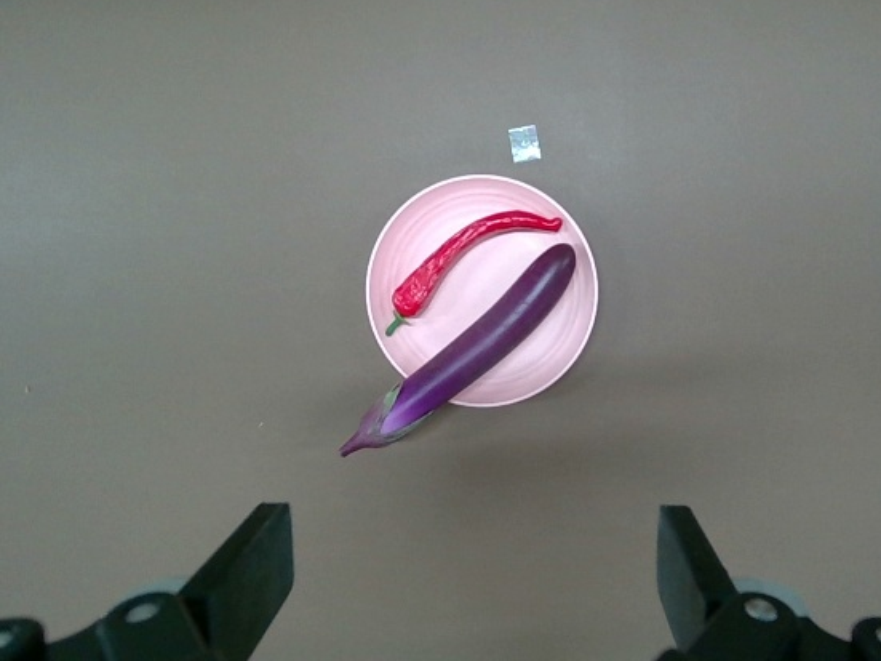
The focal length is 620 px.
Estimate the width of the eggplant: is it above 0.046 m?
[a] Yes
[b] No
b
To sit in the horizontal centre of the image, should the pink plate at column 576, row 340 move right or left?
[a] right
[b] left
b
